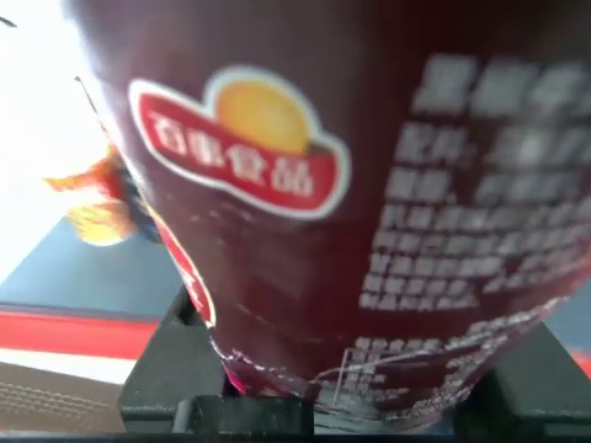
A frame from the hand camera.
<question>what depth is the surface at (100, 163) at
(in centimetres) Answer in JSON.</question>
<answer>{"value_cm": 38.4}</answer>
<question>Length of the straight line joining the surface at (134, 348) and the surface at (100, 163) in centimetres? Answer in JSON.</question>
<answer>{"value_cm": 17.4}</answer>
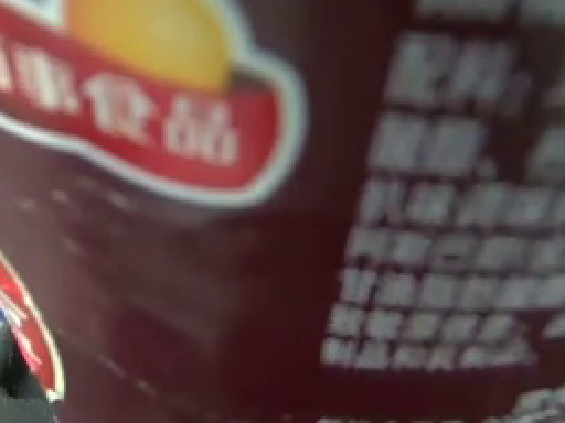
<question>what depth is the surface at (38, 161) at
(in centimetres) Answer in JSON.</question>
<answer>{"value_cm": 4.1}</answer>
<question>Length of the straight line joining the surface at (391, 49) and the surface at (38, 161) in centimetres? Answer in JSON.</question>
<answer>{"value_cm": 2.1}</answer>
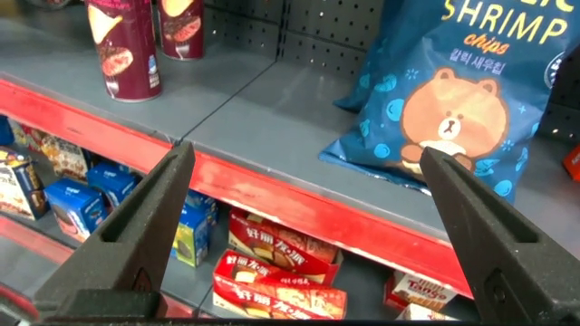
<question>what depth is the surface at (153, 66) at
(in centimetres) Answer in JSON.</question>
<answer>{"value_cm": 34.9}</answer>
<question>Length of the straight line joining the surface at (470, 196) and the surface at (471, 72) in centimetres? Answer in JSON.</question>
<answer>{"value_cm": 20.8}</answer>
